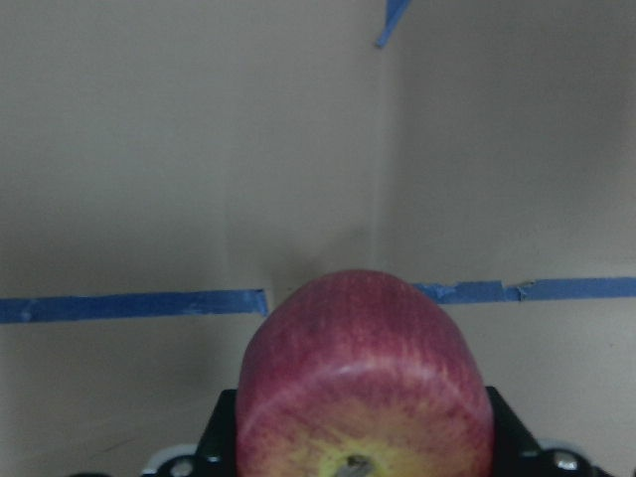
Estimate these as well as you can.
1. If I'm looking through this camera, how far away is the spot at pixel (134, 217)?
17.3 centimetres
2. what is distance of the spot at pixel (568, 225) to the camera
20.0 centimetres
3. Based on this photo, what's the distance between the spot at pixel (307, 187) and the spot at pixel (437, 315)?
7.6 centimetres
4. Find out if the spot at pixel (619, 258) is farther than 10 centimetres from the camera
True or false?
true
